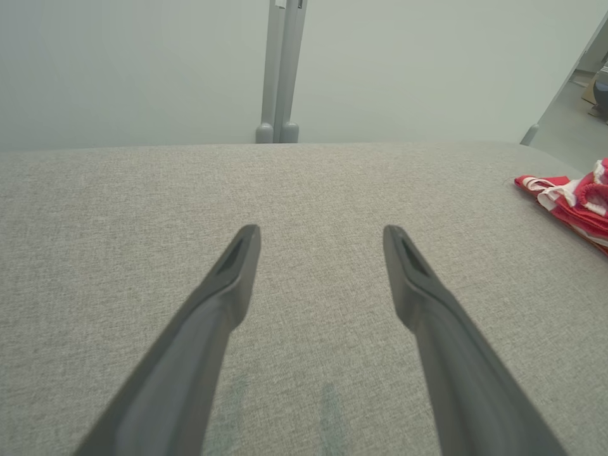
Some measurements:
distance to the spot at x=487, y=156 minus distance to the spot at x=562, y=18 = -320 mm
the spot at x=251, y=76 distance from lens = 578 mm
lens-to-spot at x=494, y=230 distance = 282 mm
